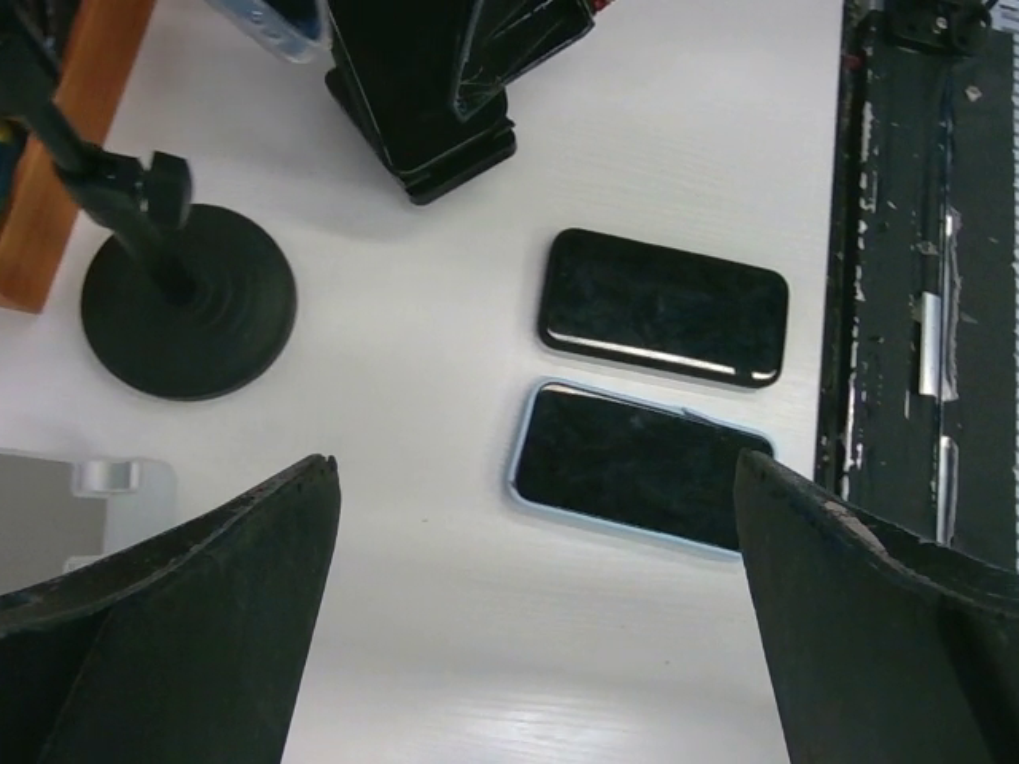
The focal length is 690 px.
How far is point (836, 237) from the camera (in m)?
0.453
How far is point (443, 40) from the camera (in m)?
0.331
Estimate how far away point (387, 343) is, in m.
0.397
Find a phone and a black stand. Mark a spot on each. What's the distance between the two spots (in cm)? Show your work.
Phone: at (653, 306), depth ≈ 41.3 cm
Black stand: at (188, 287), depth ≈ 36.4 cm
Offset in the image plane ≈ 25.4 cm
Depth offset = 41.3 − 36.4 = 4.9 cm
Distance = √(offset in the image plane² + depth offset²) = √(25.4² + 4.9²) = 25.9 cm
